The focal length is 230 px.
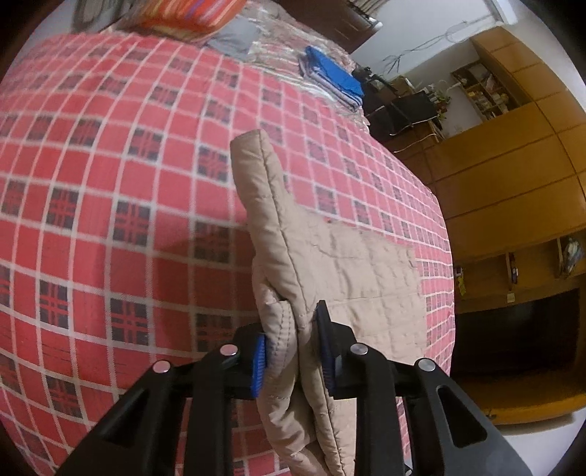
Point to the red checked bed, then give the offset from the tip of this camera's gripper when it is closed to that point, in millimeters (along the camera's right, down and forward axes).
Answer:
[110,183], offset (-209, -107, 59)

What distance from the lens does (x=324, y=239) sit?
1.011 ft

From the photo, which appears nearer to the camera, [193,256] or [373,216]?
[193,256]

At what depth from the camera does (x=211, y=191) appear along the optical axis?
0.262m

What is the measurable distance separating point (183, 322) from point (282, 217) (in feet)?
0.548

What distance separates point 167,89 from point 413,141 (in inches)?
86.58

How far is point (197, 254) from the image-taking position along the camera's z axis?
233 millimetres

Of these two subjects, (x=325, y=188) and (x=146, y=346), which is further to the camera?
(x=325, y=188)

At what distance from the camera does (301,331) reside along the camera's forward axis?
0.340 feet

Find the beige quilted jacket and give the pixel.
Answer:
(322, 256)

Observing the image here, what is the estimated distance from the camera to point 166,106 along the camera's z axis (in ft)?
0.799

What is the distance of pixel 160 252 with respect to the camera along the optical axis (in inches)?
8.24

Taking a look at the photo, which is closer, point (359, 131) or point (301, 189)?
point (301, 189)

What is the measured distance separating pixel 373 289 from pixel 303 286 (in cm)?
26.0

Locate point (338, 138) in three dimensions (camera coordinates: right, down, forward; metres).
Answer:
(0.101, -0.236, 0.450)

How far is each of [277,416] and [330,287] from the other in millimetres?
203

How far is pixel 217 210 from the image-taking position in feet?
0.854

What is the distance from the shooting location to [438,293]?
595 millimetres

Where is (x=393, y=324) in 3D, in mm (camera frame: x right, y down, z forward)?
(172, 134, 342)
